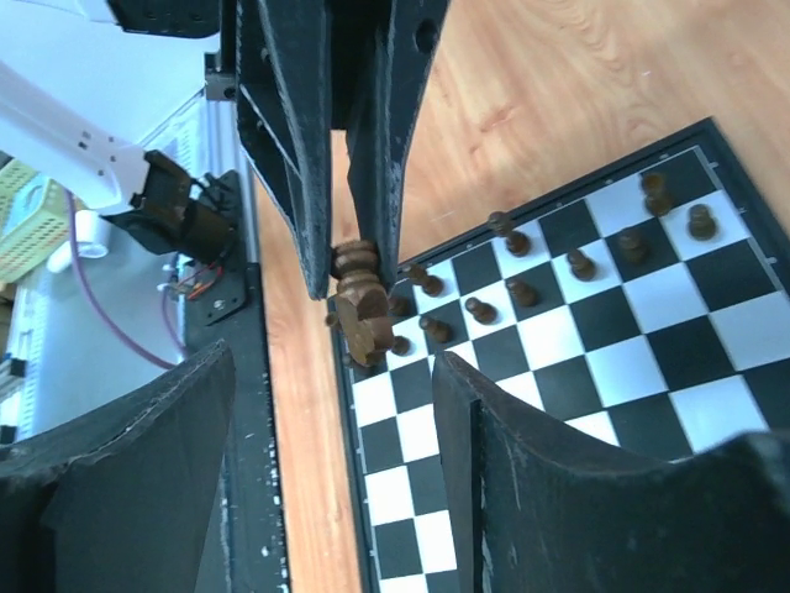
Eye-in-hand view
side shift to align with the board located at (679,352):
right: 194 mm
lateral correction for the dark brown pawn located at (483,311):
right
